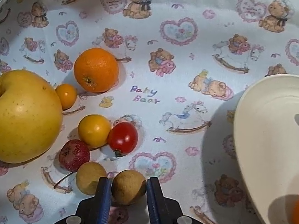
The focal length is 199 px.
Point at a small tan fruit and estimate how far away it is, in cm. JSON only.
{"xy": [128, 187], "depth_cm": 11.9}
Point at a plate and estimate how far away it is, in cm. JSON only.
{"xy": [274, 172], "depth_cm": 11.9}
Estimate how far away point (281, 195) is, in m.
0.107
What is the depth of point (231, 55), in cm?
17.3
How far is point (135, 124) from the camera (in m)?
0.186
